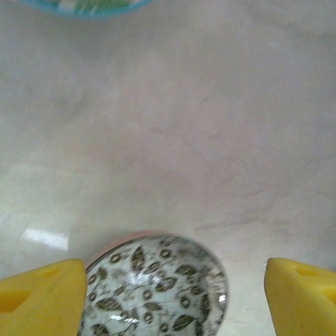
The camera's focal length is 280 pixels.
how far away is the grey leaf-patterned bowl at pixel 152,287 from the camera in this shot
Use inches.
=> 9.5 inches
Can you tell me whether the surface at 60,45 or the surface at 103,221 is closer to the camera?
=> The surface at 60,45
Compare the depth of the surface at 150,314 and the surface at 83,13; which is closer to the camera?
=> The surface at 83,13
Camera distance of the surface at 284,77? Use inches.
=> 9.5 inches
